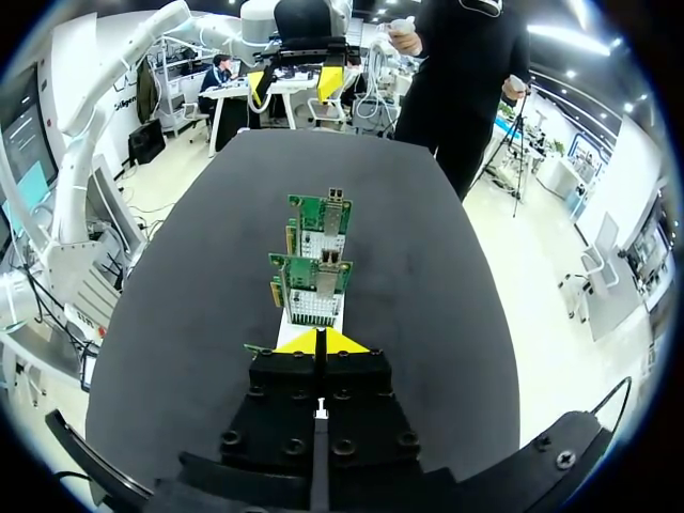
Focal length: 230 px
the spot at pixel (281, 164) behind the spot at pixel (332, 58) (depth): 36 centimeters
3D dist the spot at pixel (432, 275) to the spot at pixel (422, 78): 83 centimeters
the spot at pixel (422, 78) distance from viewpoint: 66 centimeters
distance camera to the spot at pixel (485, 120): 63 centimeters
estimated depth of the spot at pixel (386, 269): 34 centimeters
